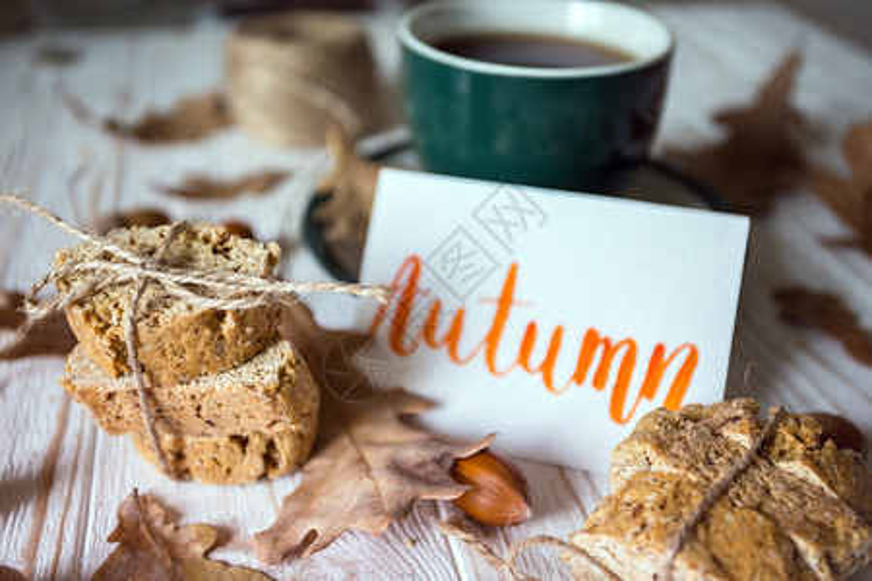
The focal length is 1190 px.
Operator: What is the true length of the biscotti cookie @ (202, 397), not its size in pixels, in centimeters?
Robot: 6.4 centimeters.
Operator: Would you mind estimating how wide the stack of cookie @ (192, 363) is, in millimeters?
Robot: 63 millimeters.
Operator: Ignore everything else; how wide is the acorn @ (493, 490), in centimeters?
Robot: 1.8 centimeters.
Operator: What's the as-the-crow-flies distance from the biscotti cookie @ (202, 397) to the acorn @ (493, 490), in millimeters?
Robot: 81 millimeters.
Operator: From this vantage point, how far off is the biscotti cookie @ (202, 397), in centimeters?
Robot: 30.8 centimeters.
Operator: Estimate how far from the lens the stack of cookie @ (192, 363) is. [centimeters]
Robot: 30.3 centimeters.
